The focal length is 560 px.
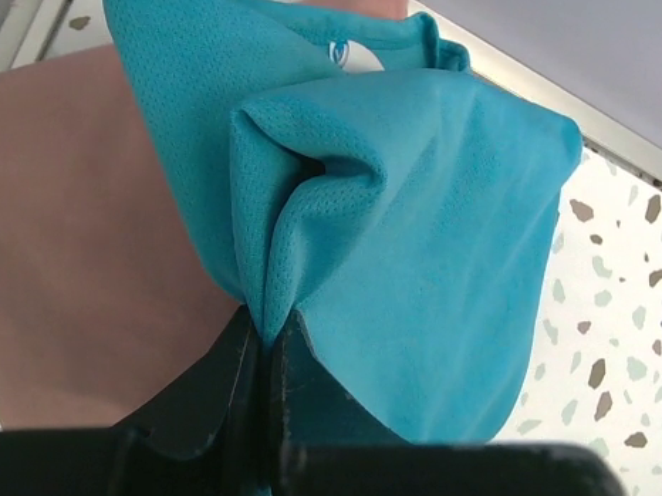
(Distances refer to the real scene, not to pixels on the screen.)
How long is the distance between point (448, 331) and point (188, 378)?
6.84 inches

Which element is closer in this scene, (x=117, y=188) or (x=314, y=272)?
(x=314, y=272)

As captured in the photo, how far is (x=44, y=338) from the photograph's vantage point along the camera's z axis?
0.23 metres

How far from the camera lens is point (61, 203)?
8.84 inches

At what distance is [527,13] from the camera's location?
0.29 m

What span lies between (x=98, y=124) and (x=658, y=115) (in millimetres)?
325

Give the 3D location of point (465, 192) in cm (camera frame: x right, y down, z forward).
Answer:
(5.6, -2.3, 23.3)

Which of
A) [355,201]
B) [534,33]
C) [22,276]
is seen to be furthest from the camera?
[534,33]

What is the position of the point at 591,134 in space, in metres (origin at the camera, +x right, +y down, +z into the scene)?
(0.170, -0.075, 0.367)

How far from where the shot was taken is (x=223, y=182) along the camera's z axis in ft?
0.43

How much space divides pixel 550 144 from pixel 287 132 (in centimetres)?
17.4

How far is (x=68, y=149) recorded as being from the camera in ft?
0.73

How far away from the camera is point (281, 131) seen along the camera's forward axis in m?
0.12

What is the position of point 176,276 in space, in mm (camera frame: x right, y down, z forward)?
(-70, 13, 249)

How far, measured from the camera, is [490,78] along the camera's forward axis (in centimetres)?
33.8

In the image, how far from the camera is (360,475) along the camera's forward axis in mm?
32

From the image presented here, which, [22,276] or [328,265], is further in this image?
[22,276]

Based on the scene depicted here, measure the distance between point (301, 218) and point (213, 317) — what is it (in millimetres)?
145

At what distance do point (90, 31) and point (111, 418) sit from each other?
0.598 ft

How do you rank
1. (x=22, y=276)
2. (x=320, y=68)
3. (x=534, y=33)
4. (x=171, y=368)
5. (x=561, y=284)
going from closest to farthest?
1. (x=320, y=68)
2. (x=22, y=276)
3. (x=171, y=368)
4. (x=534, y=33)
5. (x=561, y=284)

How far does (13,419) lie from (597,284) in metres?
0.35

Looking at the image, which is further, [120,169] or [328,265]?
[120,169]

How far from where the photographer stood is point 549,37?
0.31 metres
